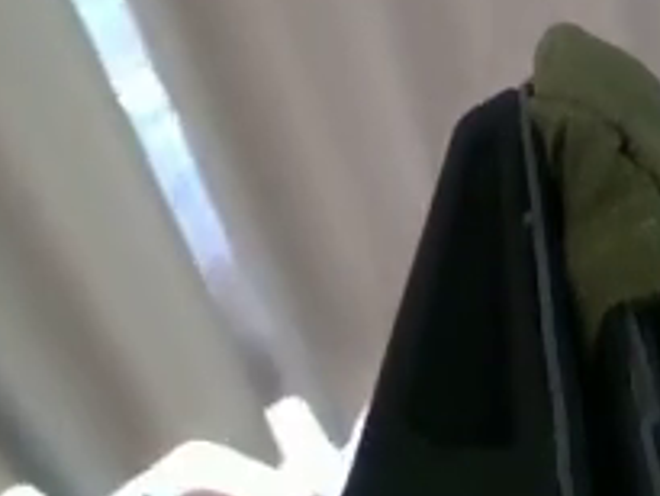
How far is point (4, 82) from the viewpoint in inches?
34.04

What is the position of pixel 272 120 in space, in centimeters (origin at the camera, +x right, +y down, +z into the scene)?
(-4.9, -11.4, 93.5)

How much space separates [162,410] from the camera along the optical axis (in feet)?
3.81

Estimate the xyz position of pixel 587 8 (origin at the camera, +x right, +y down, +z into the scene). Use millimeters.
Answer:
(230, -214, 895)

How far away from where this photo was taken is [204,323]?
3.497 feet

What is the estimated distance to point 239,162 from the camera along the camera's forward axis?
94.9 cm

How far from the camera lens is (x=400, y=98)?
93.2 centimetres

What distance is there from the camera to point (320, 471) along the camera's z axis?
120.7cm

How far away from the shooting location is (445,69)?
0.92 metres

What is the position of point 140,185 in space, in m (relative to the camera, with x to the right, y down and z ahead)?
(-0.163, -0.057, 0.945)

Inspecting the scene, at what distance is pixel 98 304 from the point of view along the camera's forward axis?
1.04 meters

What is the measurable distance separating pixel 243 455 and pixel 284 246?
30.2 centimetres

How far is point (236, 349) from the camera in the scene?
110.3cm
